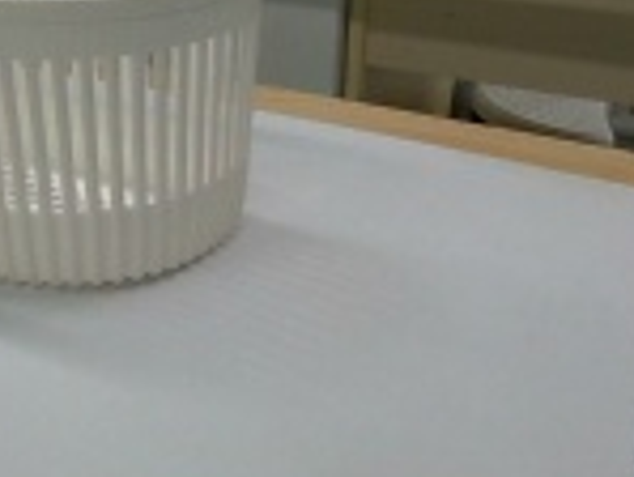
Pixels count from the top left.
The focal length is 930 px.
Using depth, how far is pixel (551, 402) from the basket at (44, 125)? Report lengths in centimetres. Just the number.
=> 16.9
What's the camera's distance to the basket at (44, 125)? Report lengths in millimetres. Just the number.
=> 276
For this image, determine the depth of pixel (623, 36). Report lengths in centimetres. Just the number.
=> 141.0
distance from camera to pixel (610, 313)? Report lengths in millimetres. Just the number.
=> 320
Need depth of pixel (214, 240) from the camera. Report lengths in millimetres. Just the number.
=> 334
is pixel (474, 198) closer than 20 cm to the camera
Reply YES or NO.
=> NO
